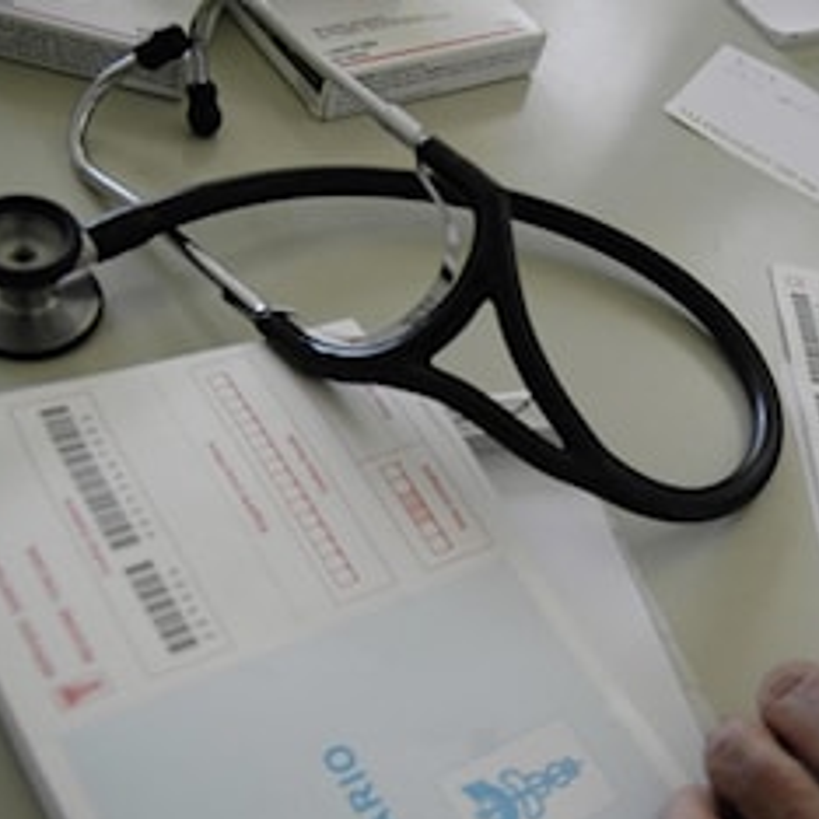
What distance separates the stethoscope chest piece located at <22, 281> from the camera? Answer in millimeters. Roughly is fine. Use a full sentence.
The photo places the stethoscope chest piece located at <22, 281> at a depth of 576mm.
